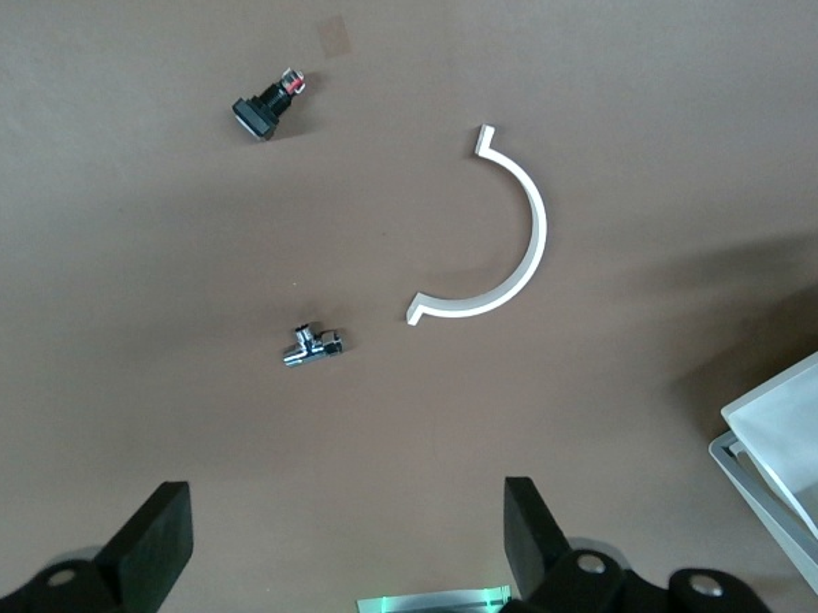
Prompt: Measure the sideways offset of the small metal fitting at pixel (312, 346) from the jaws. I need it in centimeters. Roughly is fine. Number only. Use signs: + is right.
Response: -6

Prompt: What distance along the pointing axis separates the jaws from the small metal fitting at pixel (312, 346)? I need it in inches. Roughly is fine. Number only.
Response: 14

